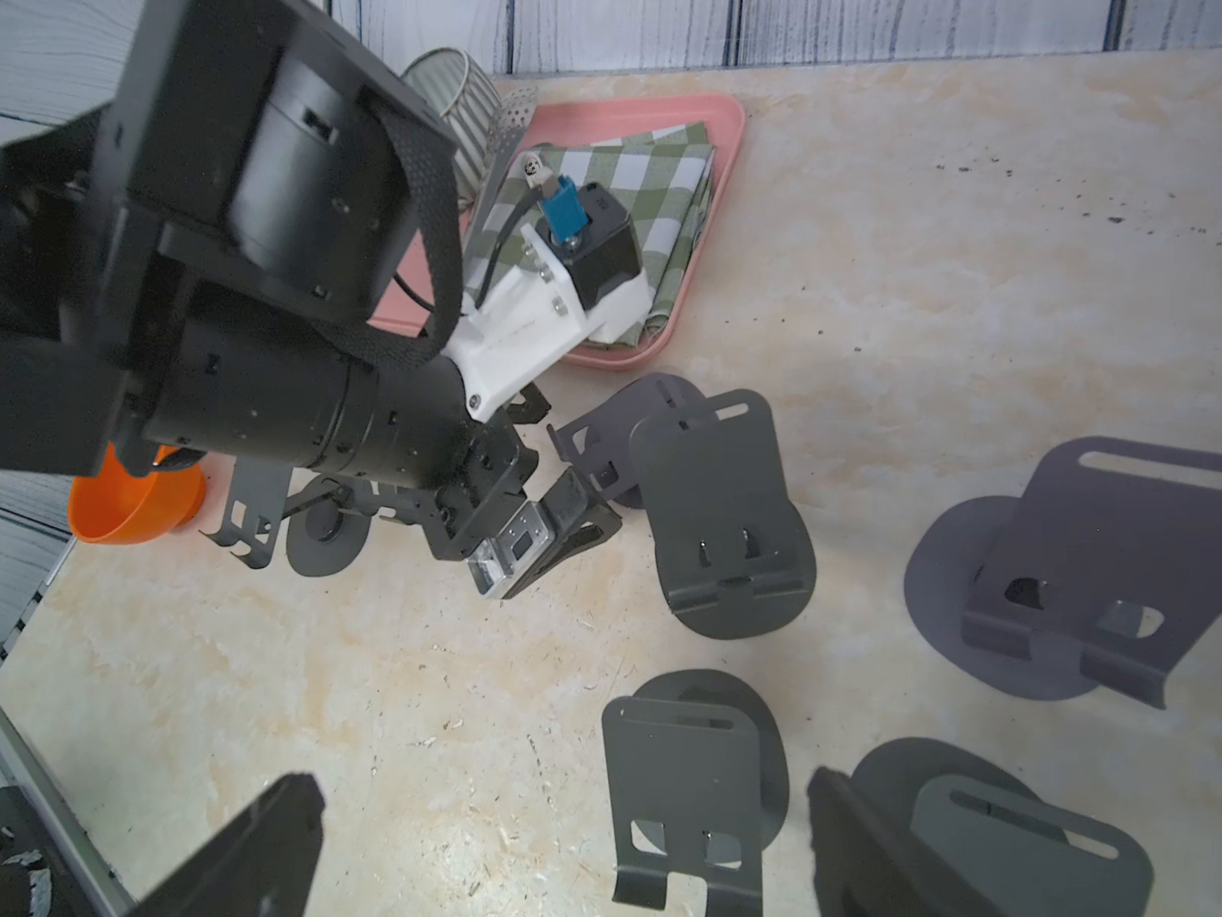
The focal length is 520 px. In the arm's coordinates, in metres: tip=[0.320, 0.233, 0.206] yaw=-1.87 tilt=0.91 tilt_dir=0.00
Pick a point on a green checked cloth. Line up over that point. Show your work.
Green checked cloth: at (654, 167)
Going straight down, the gripper lands at: (676, 751)
Error right in the image: about 0.001 m
Error up in the image: about 0.358 m
Image right, in the arm's axes = (cos(yaw), sin(yaw)) = (cos(-1.87), sin(-1.87)) = (-0.295, -0.956)
Image up, in the arm's axes = (-sin(yaw), cos(yaw)) = (0.956, -0.295)
Move = error right * image right + error up * image up = 0.001 * (-0.295, -0.956) + 0.358 * (0.956, -0.295) = (0.342, -0.107) m
New position = tip + move = (0.320, 0.233) + (0.342, -0.107) = (0.662, 0.126) m
Length of the move = sqrt(0.342^2 + (-0.107)^2) = 0.358 m
Lined up already (within 0.02 m)? 0.358 >= 0.02, so no
